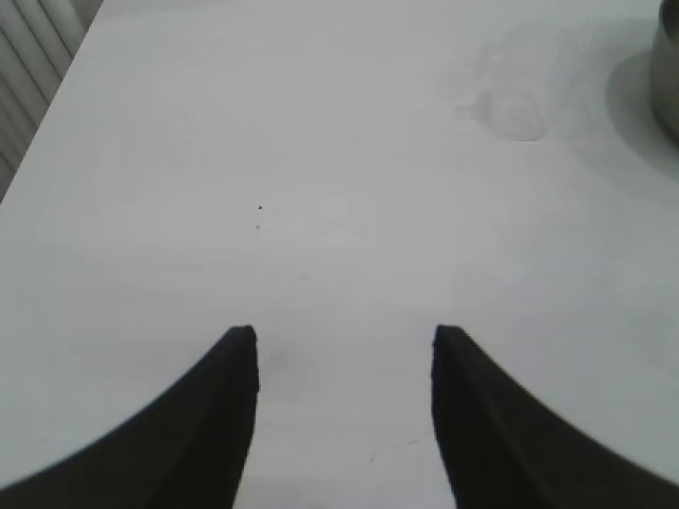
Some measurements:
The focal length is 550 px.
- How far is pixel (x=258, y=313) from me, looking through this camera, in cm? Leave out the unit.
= 42.0
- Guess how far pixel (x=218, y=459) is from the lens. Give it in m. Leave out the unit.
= 0.090
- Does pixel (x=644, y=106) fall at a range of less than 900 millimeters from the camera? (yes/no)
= yes
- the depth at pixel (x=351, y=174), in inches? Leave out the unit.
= 19.3
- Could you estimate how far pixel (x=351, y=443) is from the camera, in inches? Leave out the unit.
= 14.6
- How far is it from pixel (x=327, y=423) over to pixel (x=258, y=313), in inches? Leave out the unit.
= 3.9
